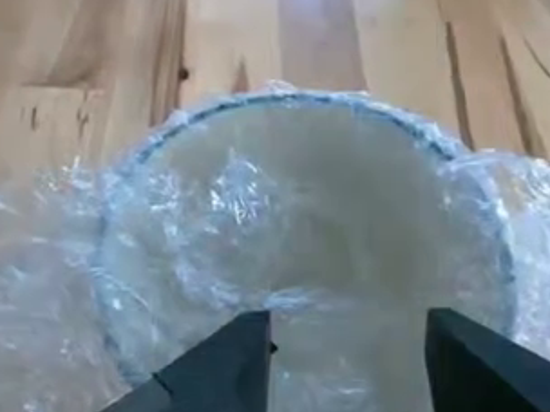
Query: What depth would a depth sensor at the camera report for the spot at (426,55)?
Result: Around 30.5 cm.
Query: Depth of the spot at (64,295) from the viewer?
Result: Around 21.4 cm.
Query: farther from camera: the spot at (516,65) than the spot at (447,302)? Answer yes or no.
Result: Yes.
